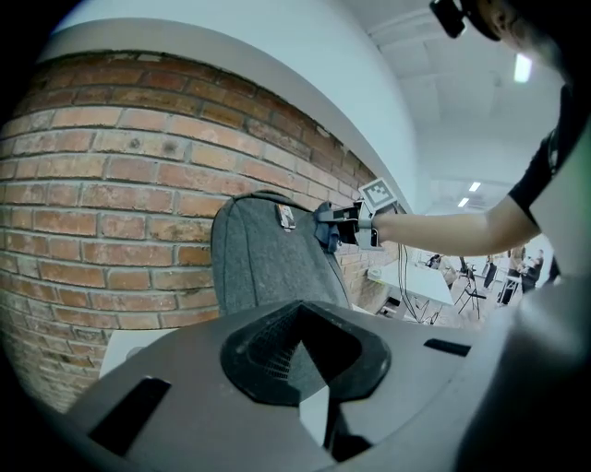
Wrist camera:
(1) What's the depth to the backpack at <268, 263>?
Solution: 0.226 meters
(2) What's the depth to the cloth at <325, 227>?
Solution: 0.347 meters
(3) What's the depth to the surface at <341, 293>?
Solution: 0.253 meters
